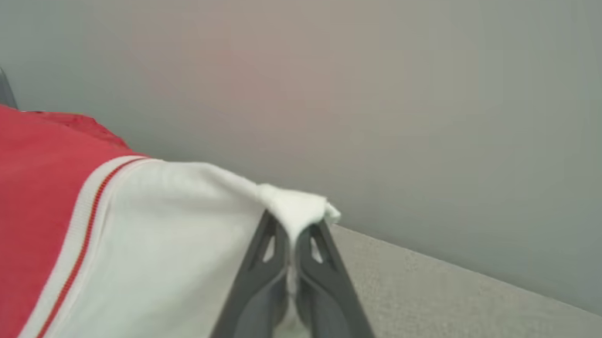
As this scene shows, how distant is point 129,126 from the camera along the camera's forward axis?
65.3 cm

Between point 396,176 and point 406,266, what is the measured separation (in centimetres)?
19.1

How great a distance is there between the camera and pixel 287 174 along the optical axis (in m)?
0.57

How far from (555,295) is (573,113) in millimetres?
272

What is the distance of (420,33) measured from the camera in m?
0.40

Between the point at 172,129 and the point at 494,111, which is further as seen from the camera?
the point at 172,129

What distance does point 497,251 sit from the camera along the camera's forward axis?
0.52 metres

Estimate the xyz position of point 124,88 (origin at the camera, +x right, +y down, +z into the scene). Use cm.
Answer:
(-28.6, -13.1, 60.6)

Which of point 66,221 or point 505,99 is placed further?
point 505,99

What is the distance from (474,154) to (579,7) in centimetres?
17.4

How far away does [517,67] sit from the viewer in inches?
15.19

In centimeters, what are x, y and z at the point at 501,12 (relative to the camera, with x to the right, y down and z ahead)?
(18.7, -14.5, 36.4)

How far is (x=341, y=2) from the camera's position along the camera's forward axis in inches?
16.10

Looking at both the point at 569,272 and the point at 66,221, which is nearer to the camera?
the point at 66,221

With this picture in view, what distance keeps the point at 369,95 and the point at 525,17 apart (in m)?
0.17

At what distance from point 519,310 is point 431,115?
0.22 m

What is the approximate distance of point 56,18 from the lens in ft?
1.89

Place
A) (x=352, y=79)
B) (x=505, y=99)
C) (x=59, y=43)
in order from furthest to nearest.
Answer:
1. (x=59, y=43)
2. (x=352, y=79)
3. (x=505, y=99)

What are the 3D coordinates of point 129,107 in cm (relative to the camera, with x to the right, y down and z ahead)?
(-28.8, -10.3, 62.7)

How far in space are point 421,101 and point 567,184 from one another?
0.609ft

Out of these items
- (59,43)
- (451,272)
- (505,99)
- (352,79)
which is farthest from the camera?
(59,43)

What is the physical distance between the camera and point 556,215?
0.46 m

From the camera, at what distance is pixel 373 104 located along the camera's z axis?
0.46m
